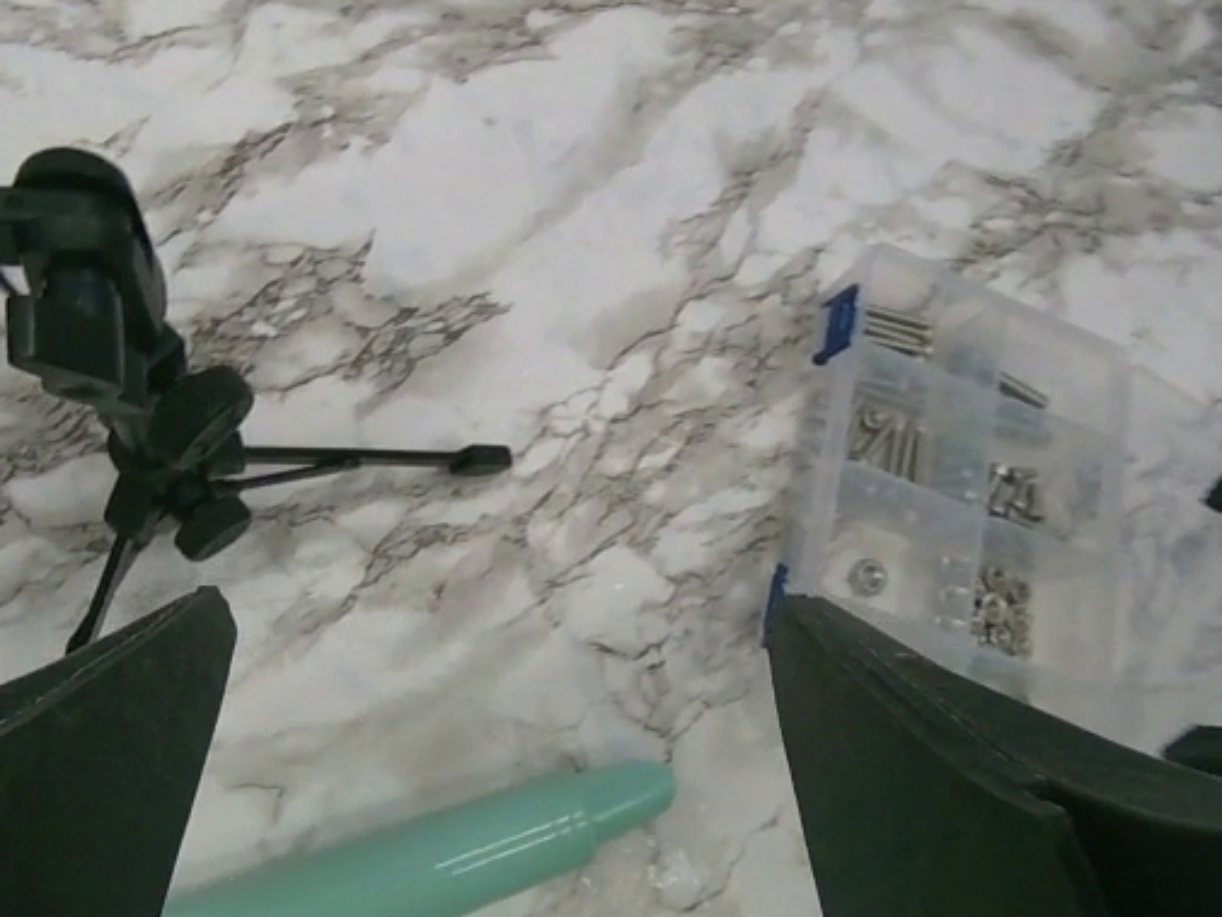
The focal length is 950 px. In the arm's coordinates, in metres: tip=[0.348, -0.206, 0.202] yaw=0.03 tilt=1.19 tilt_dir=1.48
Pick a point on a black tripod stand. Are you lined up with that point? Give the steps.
Black tripod stand: at (90, 335)
Where the gripper would land if it went straight down: (373, 711)
Gap right in the picture ≈ -0.063 m
Gap up in the picture ≈ 0.037 m
Picture right, in the arm's axes = (cos(yaw), sin(yaw)) = (cos(0.03), sin(0.03)) = (1.000, 0.030)
Picture up, in the arm's axes = (-sin(yaw), cos(yaw)) = (-0.030, 1.000)
Move = gap right · picture right + gap up · picture up = -0.063 · (1.000, 0.030) + 0.037 · (-0.030, 1.000) = (-0.064, 0.035) m
Target = tip + move = (0.348, -0.206) + (-0.064, 0.035) = (0.284, -0.171) m
Distance to move = √((-0.064)² + 0.035²) = 0.073 m
Lined up (within 0.02 m)? 0.073 ≥ 0.02, so no
